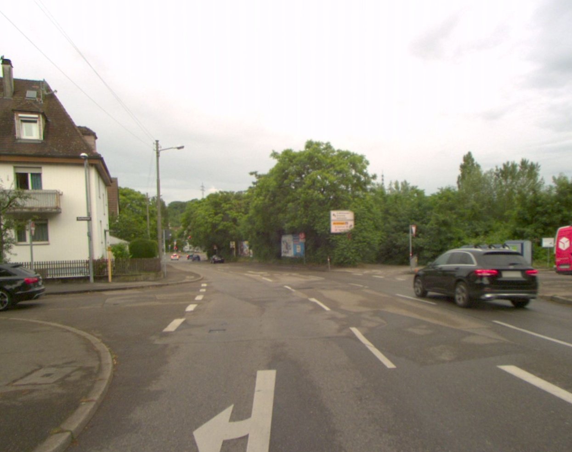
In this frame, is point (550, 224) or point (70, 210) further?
point (550, 224)

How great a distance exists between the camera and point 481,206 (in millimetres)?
38536

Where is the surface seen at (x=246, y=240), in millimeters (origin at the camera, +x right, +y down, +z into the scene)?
(-6292, 2520, 67823)

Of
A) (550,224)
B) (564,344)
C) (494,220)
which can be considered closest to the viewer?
(564,344)

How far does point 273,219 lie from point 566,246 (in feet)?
91.6

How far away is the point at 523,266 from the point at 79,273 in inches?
873

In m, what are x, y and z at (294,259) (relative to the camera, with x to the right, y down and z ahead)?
(1.02, 3.65, 44.92)

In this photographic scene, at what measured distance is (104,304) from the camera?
46.4ft

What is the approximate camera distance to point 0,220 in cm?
1984

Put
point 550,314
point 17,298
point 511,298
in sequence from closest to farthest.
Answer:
point 511,298
point 550,314
point 17,298

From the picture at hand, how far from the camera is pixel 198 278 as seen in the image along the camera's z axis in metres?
25.6

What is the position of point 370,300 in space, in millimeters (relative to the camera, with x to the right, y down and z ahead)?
(2930, 2570, 14210)

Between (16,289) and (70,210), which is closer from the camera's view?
(16,289)

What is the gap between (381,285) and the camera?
20120 mm

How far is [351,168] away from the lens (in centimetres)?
3620

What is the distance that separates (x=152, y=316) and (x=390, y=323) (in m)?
6.38

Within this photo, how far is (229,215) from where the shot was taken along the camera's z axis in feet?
245

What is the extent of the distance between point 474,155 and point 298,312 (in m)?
50.9

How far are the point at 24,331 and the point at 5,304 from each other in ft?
13.7

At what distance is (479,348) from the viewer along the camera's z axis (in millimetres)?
6987

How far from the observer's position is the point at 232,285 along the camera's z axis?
21634 mm

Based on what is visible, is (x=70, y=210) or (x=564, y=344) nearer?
(x=564, y=344)

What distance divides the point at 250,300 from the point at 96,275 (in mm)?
9886
